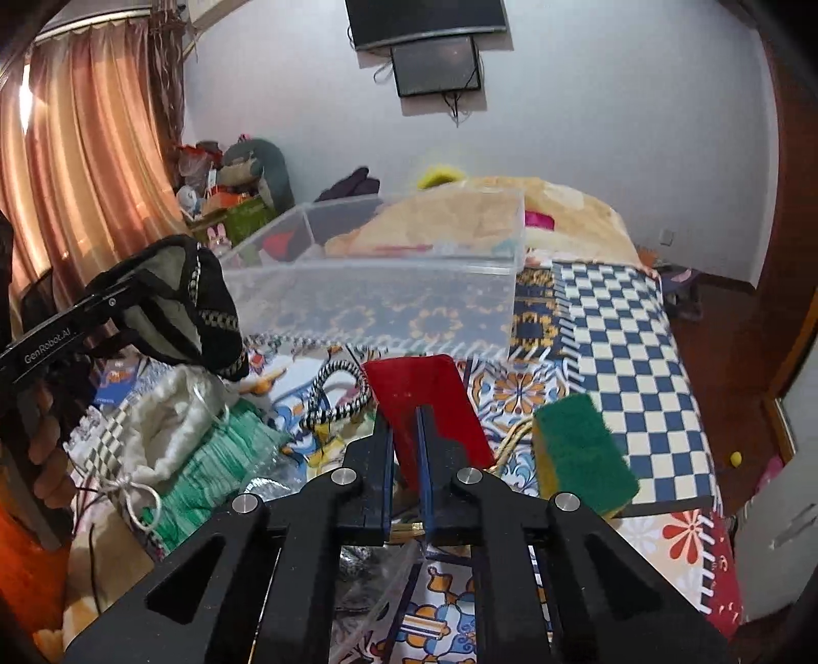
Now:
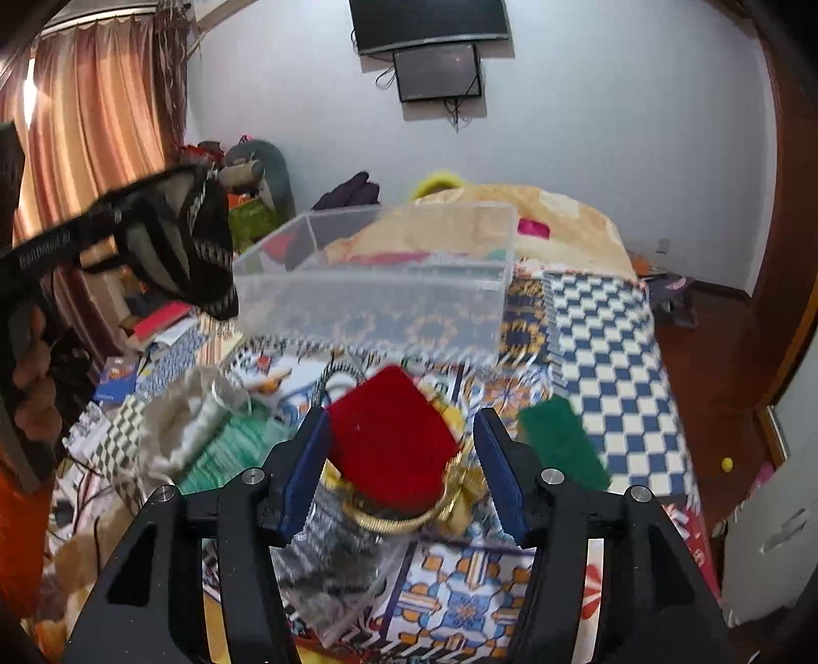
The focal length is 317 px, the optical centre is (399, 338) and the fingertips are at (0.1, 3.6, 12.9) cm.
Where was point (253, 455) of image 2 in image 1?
[242, 463]
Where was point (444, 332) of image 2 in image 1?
[449, 325]
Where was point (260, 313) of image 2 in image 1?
[254, 310]
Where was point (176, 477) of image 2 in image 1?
[161, 488]
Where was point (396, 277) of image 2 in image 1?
[399, 267]
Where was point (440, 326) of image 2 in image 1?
[446, 319]
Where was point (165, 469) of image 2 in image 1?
[148, 479]
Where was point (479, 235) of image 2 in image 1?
[483, 227]
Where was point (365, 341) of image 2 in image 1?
[364, 337]
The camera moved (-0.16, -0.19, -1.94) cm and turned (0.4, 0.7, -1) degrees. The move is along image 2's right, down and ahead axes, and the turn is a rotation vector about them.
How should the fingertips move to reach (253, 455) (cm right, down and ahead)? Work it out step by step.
Match in image 1: (242, 463)
Lens distortion: too large to triangulate
Estimated depth ~ 16.5 cm
Right of the camera ~ -8.7 cm
Down from the camera ~ 7.0 cm
Offset = (right, down, depth) - fingertips = (-8.7, 7.0, 16.5) - (0.1, 3.6, 12.9) = (-8.8, 3.4, 3.6) cm
Would closing now pinch that exact spot? no
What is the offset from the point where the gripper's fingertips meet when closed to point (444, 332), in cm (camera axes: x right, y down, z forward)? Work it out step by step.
Match in image 1: (449, 325)
Lens distortion: small
With the camera's turn undone = (449, 325) rotated by (-0.4, -0.7, 1) degrees = (445, 328)
Shift in y = 328 - 332 = -4 px, too small to triangulate
Estimated depth ~ 21.4 cm
Right of the camera = (x - centre x) * depth / focal length = (444 - 399) * 21.4 / 317 = 3.0 cm
Down from the camera = (y - centre y) * depth / focal length = (332 - 338) * 21.4 / 317 = -0.4 cm
Offset = (right, down, depth) - fingertips = (3.0, -0.4, 21.4) - (0.1, 3.6, 12.9) = (2.9, -4.0, 8.5) cm
Would closing now pinch that exact spot? no
